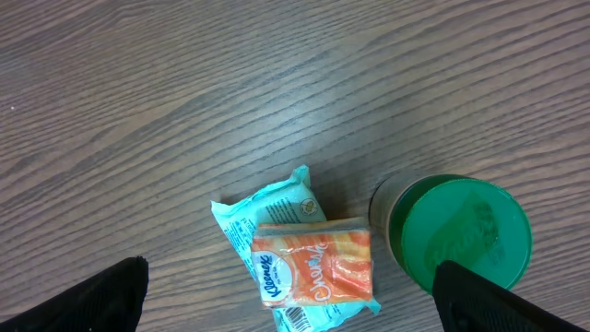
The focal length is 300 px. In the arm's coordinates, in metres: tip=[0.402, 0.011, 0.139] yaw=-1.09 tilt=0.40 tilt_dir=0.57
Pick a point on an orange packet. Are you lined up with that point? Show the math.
Orange packet: pixel (310, 256)
Where the gripper would land: (298, 211)
Gap right in the image: about 0.007 m
Gap up in the image: about -0.022 m
Image right, in the arm's axes = (cos(yaw), sin(yaw)) = (cos(-1.09), sin(-1.09)) = (0.462, -0.887)
Image up, in the arm's axes = (-sin(yaw), cos(yaw)) = (0.887, 0.462)
Move = gap right * image right + gap up * image up = 0.007 * (0.462, -0.887) + (-0.022) * (0.887, 0.462) = (-0.016, -0.016) m
Target = tip + move = (0.402, 0.011) + (-0.016, -0.016) = (0.386, -0.005) m
Distance to move = sqrt((-0.016)^2 + (-0.016)^2) = 0.023 m
Lined up (within 0.02 m)? 0.023 >= 0.02, so no
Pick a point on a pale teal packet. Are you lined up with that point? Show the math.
Pale teal packet: pixel (283, 204)
Where the gripper would land: (298, 211)
Gap right in the image: about -0.011 m
Gap up in the image: about 0.005 m
Image right, in the arm's axes = (cos(yaw), sin(yaw)) = (cos(-1.09), sin(-1.09)) = (0.462, -0.887)
Image up, in the arm's axes = (-sin(yaw), cos(yaw)) = (0.887, 0.462)
Move = gap right * image right + gap up * image up = -0.011 * (0.462, -0.887) + 0.005 * (0.887, 0.462) = (-0.001, 0.012) m
Target = tip + move = (0.402, 0.011) + (-0.001, 0.012) = (0.401, 0.023) m
Distance to move = sqrt((-0.001)^2 + 0.012^2) = 0.012 m
Lined up (within 0.02 m)? 0.012 < 0.02, so yes
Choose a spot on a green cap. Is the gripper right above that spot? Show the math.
Green cap: pixel (466, 225)
Where the gripper would land: (298, 211)
Gap right in the image: about 0.085 m
Gap up in the image: about 0.003 m
Image right, in the arm's axes = (cos(yaw), sin(yaw)) = (cos(-1.09), sin(-1.09)) = (0.462, -0.887)
Image up, in the arm's axes = (-sin(yaw), cos(yaw)) = (0.887, 0.462)
Move = gap right * image right + gap up * image up = 0.085 * (0.462, -0.887) + 0.003 * (0.887, 0.462) = (0.042, -0.074) m
Target = tip + move = (0.402, 0.011) + (0.042, -0.074) = (0.444, -0.063) m
Distance to move = sqrt(0.042^2 + (-0.074)^2) = 0.085 m
Lined up (within 0.02 m)? 0.085 >= 0.02, so no
